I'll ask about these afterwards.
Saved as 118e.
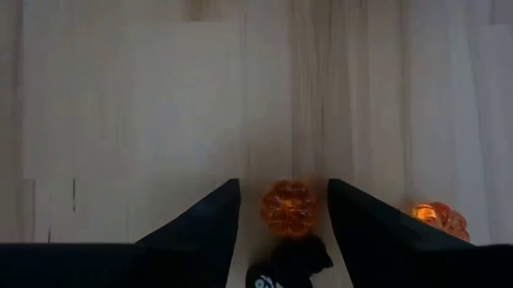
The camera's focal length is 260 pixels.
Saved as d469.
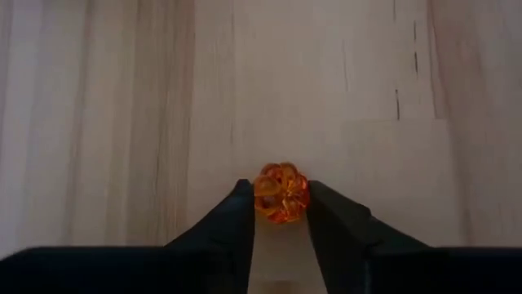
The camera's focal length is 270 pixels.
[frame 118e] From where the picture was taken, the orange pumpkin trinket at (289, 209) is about 10 centimeters away.
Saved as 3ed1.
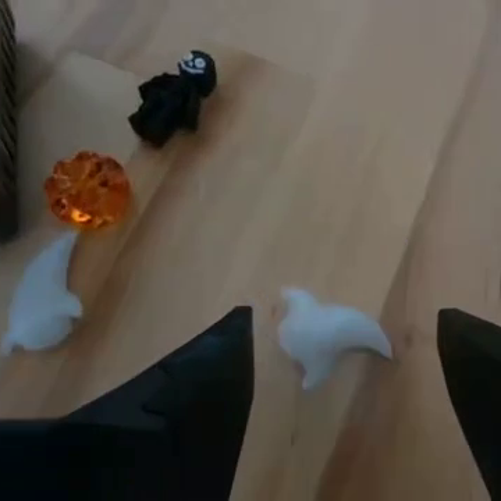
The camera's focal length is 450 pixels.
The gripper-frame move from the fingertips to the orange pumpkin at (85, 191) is 8 centimeters to the left, 3 centimeters up and 3 centimeters forward.
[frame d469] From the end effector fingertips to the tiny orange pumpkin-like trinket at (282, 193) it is 2 centimeters.
